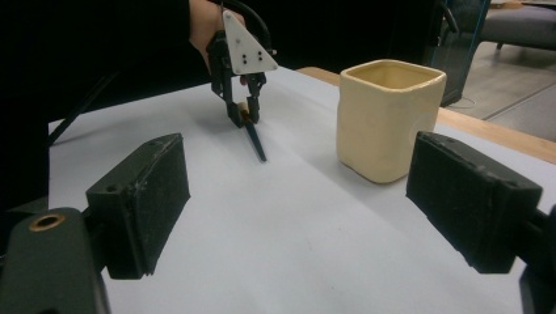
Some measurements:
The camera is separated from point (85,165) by 38.9 cm.
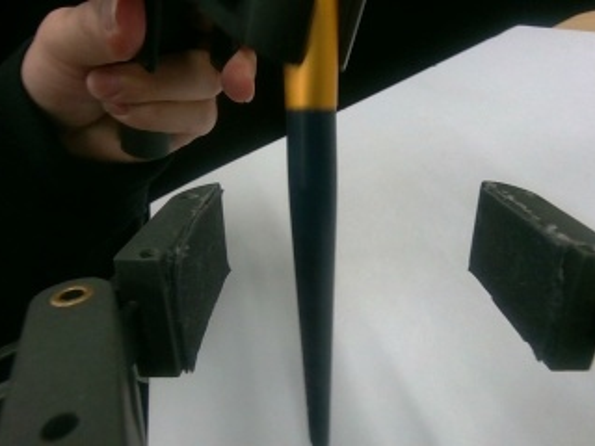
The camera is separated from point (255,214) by 36.9 cm.
